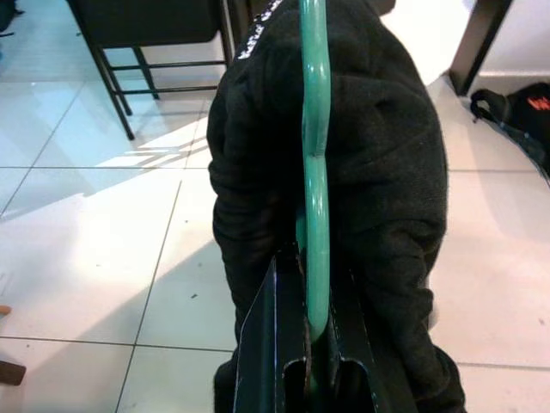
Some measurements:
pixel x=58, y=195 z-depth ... 106.2 cm
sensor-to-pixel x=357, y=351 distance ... 6.2 cm
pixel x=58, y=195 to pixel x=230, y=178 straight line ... 114.7 cm
